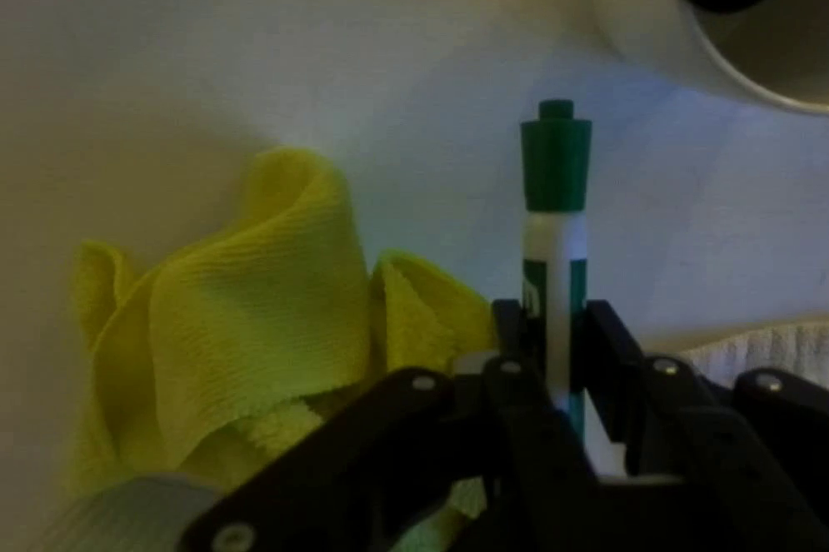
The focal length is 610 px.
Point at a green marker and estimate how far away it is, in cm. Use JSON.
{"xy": [556, 136], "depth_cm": 14.9}
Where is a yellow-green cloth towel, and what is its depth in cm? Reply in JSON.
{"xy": [242, 338], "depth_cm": 17.9}
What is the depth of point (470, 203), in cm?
23.8
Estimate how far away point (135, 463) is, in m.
0.207
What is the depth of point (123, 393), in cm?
20.5
